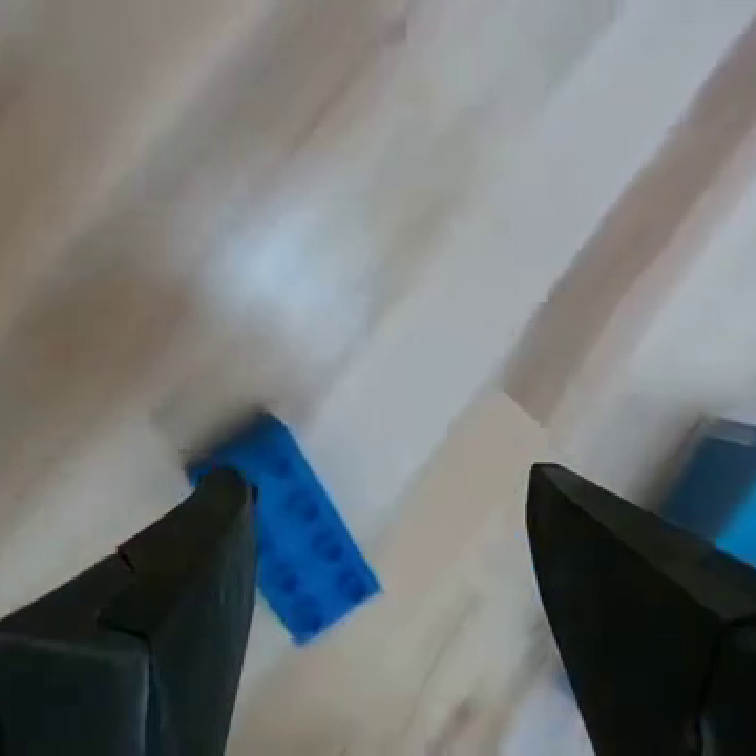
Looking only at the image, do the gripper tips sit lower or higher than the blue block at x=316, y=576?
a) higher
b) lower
a
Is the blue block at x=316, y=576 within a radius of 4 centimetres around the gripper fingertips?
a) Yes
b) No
b
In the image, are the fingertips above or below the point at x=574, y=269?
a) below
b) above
a
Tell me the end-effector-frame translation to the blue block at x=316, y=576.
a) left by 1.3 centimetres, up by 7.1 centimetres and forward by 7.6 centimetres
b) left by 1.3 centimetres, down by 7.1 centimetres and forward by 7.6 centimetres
b
